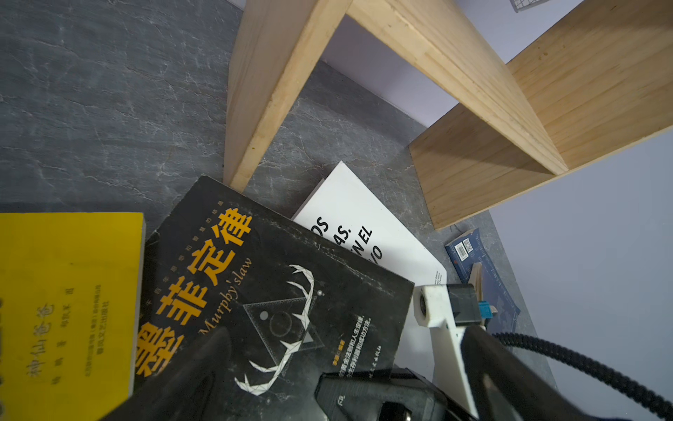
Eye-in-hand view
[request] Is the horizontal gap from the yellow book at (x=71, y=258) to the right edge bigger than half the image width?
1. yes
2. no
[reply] 1
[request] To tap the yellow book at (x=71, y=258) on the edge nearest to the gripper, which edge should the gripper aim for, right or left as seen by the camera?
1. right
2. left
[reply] 1
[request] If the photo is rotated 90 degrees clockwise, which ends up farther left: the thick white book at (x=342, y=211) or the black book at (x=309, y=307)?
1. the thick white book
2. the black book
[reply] 2
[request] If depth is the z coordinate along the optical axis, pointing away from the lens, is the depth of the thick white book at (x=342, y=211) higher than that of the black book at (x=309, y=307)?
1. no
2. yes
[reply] 2
